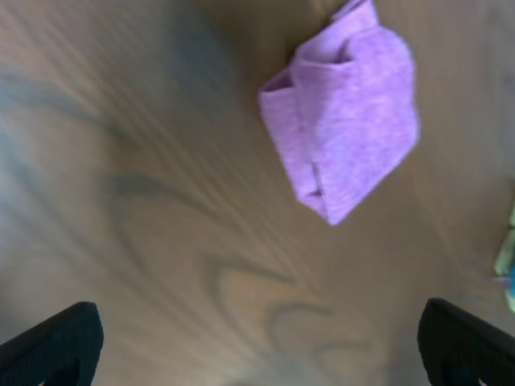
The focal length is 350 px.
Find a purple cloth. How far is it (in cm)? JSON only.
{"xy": [335, 101], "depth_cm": 26.8}
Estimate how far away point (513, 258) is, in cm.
61.2
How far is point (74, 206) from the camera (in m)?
0.232
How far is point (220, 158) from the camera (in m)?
0.281
